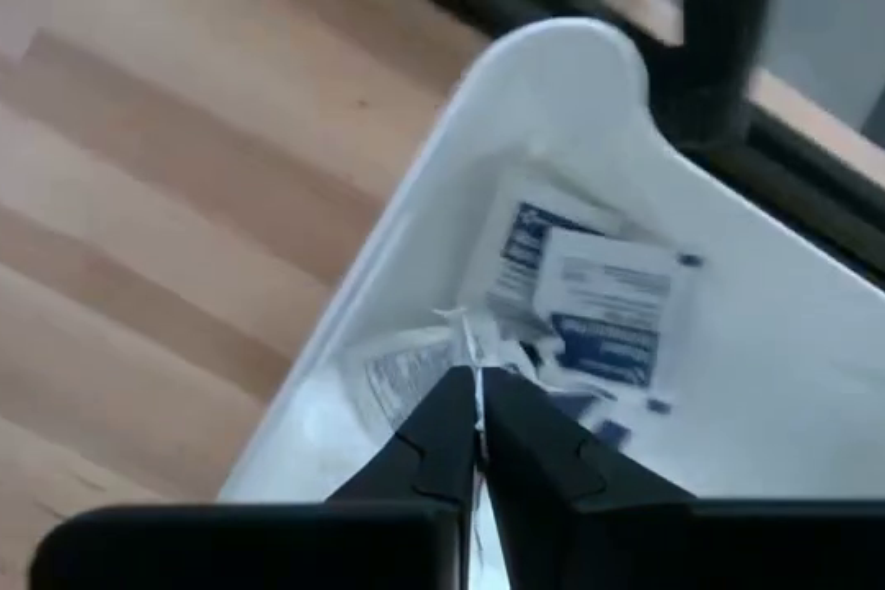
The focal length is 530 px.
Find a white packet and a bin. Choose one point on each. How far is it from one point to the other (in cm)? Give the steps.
White packet: pixel (536, 205), depth ≈ 16.6 cm
Bin: pixel (805, 418), depth ≈ 18.3 cm
Gap in the image plane ≈ 12.1 cm
Depth gap = 18.3 - 16.6 = 1.7 cm
Distance = √(gap in the image plane² + depth gap²) = √(12.1² + 1.7²) = 12.2 cm
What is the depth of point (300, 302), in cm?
17.6
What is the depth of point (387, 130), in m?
0.175
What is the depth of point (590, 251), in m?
0.168
